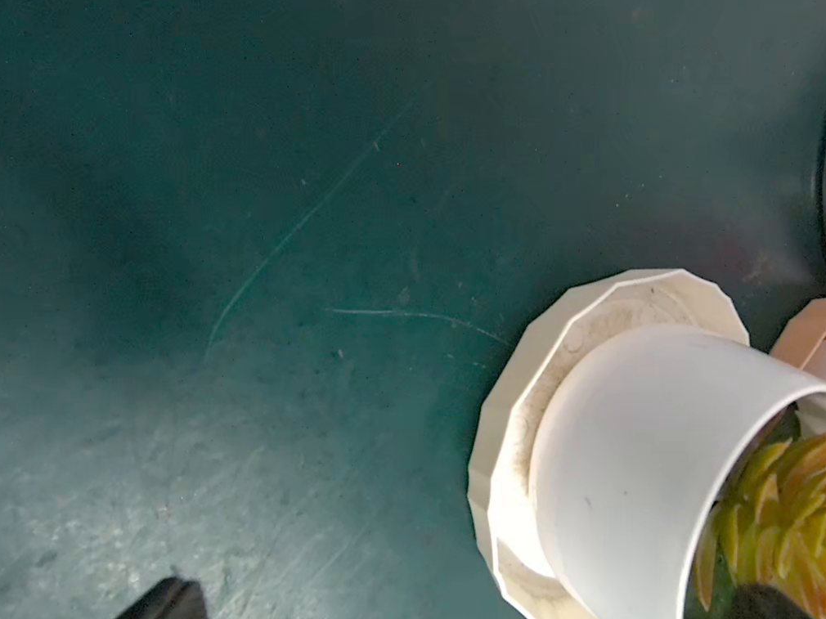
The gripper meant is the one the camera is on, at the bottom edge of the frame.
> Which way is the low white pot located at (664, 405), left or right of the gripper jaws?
right
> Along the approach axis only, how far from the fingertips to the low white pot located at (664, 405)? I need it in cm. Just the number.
6.0
